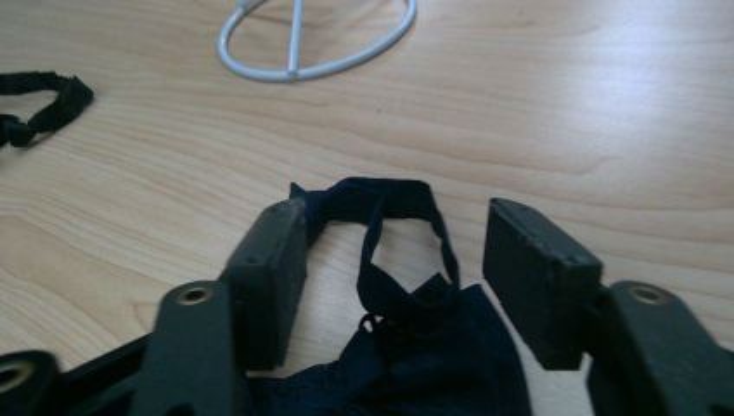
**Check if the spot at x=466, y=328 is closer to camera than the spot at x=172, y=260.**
yep

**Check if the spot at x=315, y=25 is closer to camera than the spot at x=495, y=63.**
nope

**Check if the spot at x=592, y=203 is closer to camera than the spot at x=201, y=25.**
yep

